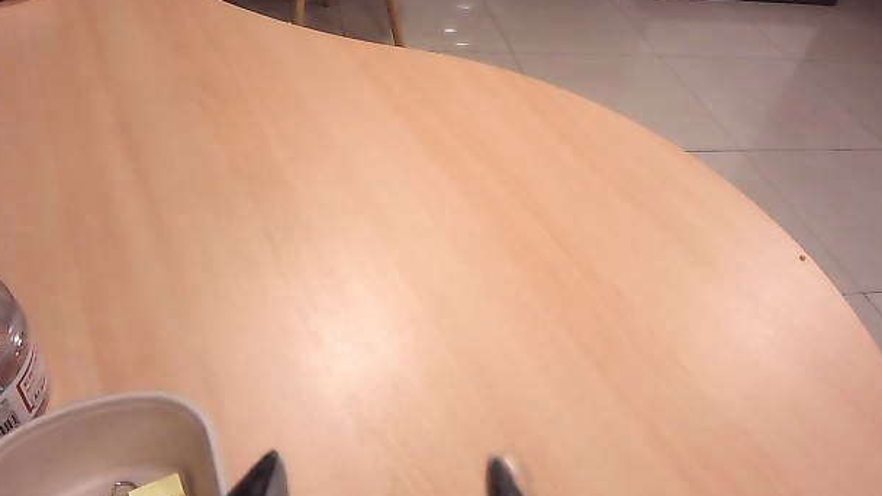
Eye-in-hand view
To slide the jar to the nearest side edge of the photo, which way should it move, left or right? left
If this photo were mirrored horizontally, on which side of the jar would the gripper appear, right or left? left
